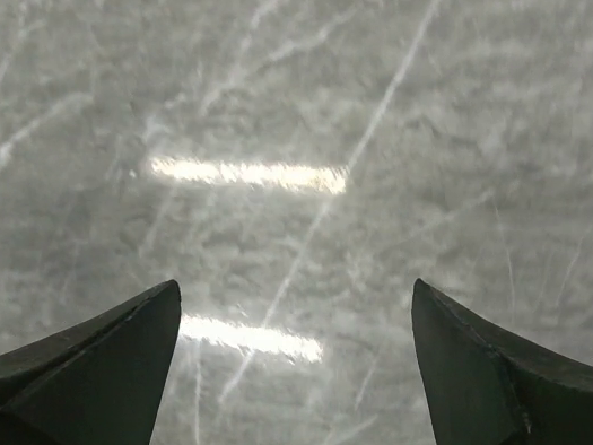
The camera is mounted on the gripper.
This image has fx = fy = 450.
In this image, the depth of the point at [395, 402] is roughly 27 centimetres.
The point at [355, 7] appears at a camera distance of 29 centimetres.
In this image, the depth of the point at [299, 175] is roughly 29 centimetres.
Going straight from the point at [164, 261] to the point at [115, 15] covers 19 centimetres.
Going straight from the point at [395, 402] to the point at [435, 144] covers 16 centimetres.
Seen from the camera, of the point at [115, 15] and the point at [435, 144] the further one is the point at [115, 15].
